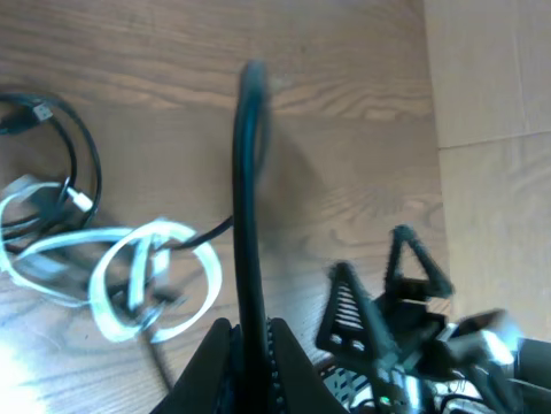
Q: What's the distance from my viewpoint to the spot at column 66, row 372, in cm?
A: 33.3
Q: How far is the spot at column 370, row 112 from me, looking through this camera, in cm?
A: 68.8
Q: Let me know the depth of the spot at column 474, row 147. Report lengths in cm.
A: 81.6
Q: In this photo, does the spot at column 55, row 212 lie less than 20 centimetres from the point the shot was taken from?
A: No
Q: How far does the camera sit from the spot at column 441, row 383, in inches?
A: 12.2
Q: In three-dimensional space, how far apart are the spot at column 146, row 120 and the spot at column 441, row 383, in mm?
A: 373
